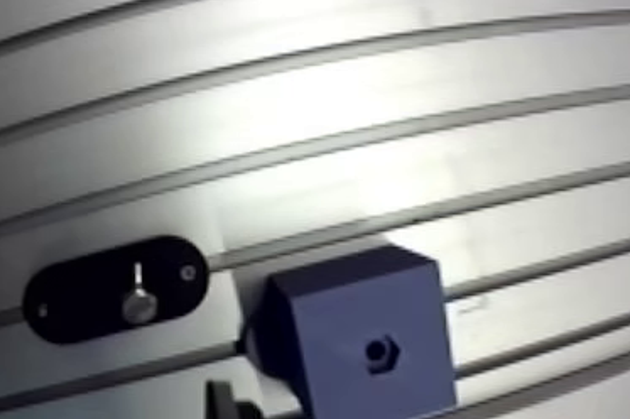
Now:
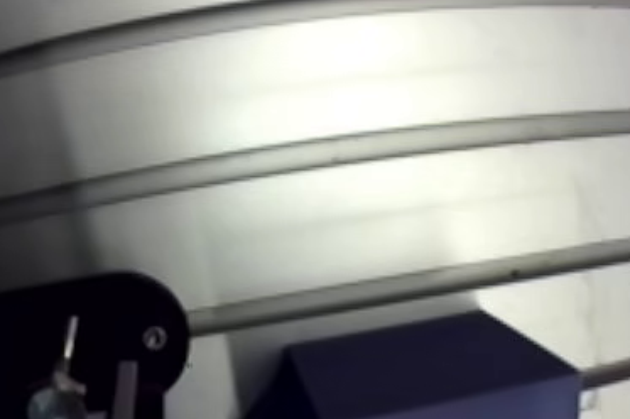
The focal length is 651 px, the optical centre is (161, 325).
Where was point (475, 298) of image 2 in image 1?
[389, 236]
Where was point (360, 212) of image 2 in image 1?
[307, 188]
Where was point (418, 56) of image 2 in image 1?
[336, 90]
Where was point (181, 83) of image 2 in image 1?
[193, 118]
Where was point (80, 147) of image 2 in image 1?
[132, 161]
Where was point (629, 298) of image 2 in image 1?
[499, 230]
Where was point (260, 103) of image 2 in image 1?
[242, 128]
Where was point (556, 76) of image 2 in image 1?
[430, 91]
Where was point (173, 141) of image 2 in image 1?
[190, 154]
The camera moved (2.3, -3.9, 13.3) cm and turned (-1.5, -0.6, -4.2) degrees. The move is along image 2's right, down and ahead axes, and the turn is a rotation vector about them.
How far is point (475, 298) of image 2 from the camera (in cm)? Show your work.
In image 1: (389, 236)
Lens distortion: too large to triangulate
Depth by eye ≈ 21.1 cm
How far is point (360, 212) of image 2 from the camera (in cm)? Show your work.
In image 1: (307, 188)
Lens distortion: too large to triangulate
Depth by eye ≈ 20.6 cm
